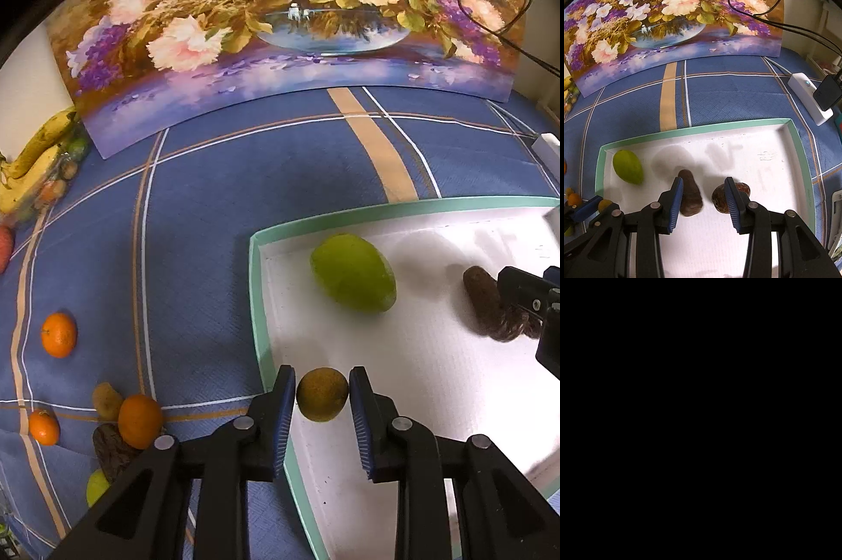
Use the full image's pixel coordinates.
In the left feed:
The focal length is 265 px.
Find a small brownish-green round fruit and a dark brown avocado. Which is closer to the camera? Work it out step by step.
Small brownish-green round fruit: pixel (322, 399), depth ≈ 10.9 cm
Dark brown avocado: pixel (485, 304), depth ≈ 14.0 cm
Depths: 10.9 < 14.0
Answer: small brownish-green round fruit
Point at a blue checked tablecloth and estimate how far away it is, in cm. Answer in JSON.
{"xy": [195, 241], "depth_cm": 17.6}
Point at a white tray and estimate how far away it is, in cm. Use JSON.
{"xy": [258, 301], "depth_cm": 13.8}
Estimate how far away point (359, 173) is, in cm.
18.6
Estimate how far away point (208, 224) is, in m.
0.179
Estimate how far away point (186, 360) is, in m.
0.156
